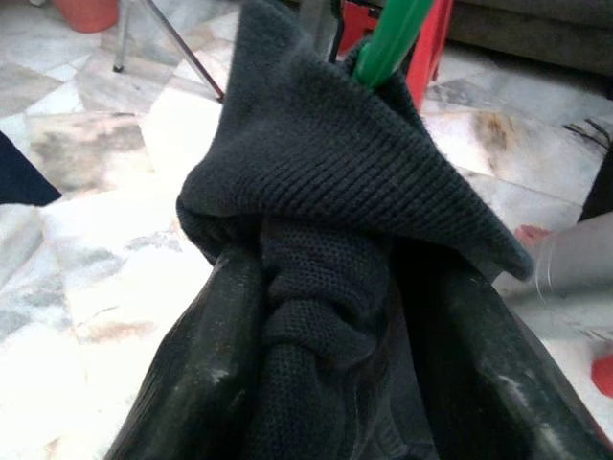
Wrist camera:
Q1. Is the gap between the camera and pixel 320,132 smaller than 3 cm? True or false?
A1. False.

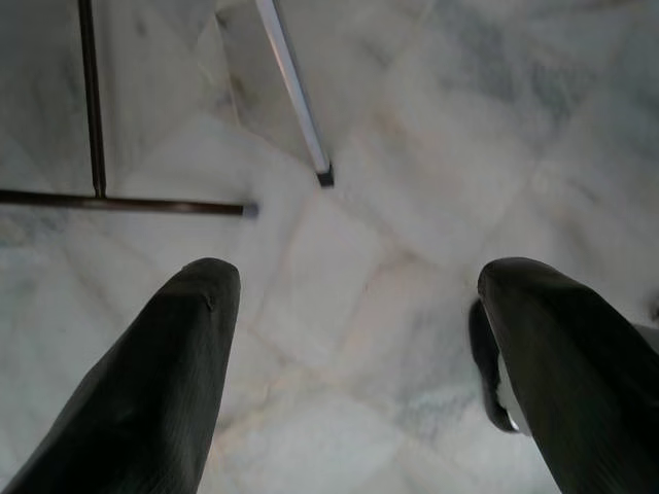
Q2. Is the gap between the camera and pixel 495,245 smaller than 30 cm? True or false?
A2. False.

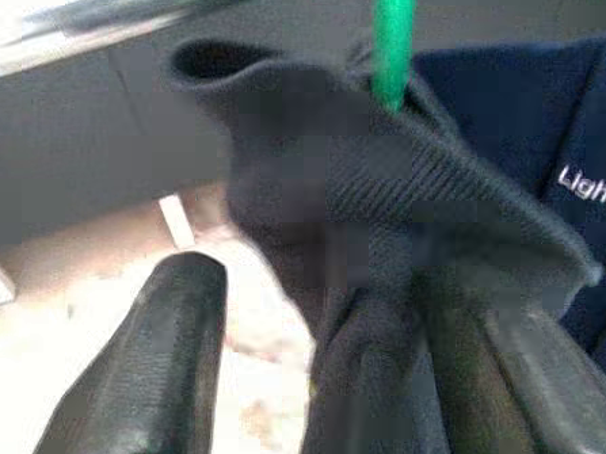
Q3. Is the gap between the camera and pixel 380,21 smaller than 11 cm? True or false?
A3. True.

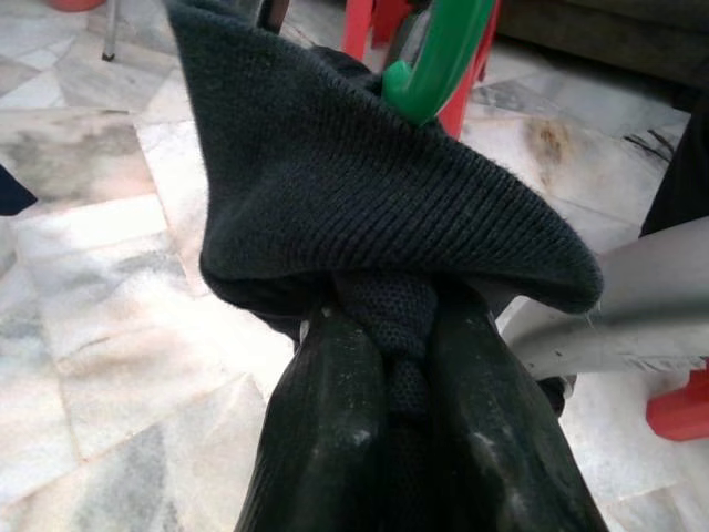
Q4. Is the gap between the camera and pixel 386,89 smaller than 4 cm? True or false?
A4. False.

